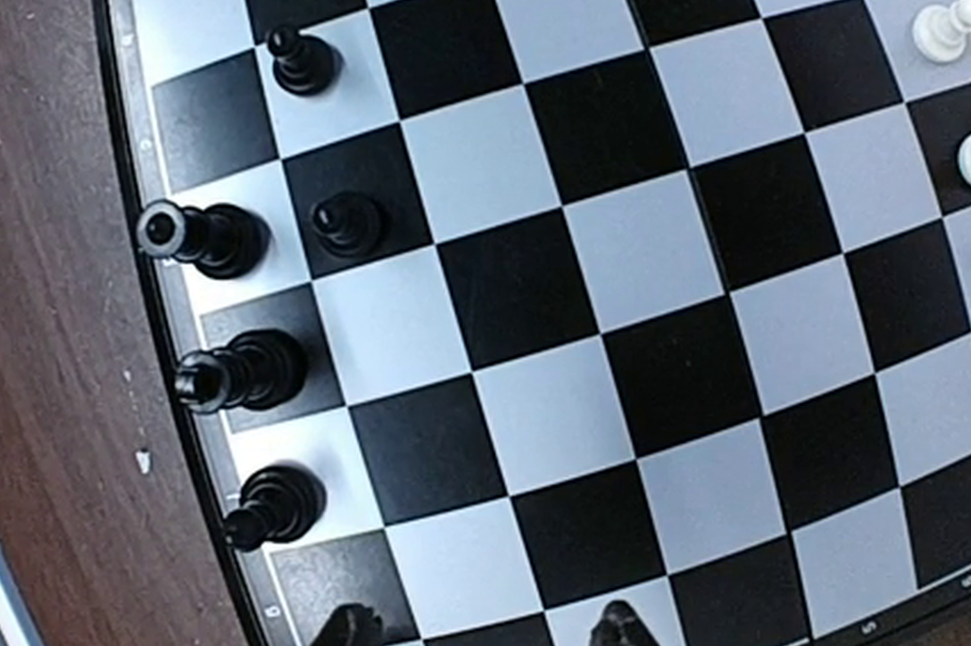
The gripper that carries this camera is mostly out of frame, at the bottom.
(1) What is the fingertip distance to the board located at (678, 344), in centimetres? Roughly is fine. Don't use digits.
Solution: Ten centimetres.
